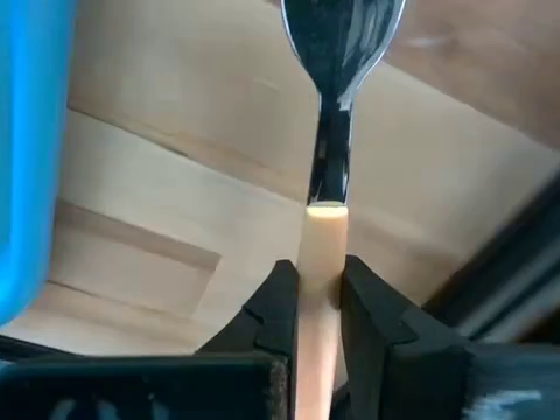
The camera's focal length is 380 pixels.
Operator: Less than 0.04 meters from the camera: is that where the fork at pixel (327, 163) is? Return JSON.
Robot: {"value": false}
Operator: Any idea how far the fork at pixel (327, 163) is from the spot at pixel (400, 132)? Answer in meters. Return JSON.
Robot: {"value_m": 0.044}
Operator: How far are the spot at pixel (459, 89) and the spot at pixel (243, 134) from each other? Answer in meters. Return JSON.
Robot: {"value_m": 0.067}
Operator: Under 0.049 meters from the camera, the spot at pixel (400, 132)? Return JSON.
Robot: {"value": false}
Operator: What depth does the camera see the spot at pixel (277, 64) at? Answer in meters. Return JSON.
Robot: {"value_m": 0.109}
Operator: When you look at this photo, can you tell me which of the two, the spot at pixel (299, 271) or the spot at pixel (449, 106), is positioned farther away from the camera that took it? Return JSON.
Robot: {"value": "spot at pixel (449, 106)"}
